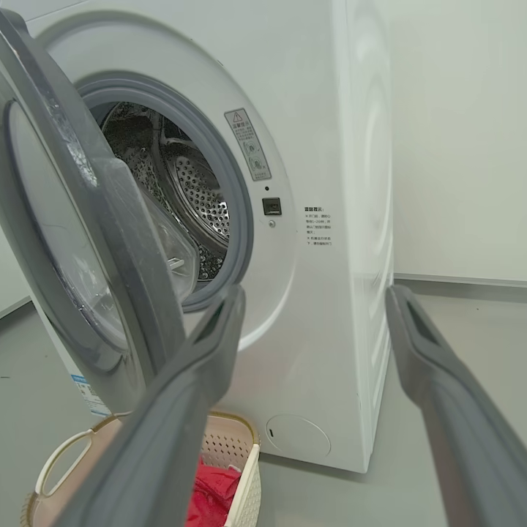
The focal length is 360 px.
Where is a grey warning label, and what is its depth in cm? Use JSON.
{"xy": [237, 118], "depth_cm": 38.1}
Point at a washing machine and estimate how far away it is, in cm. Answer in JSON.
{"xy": [116, 167], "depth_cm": 22.7}
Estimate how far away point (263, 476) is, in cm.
58.9
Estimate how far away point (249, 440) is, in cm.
53.2
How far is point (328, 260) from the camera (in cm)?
40.3
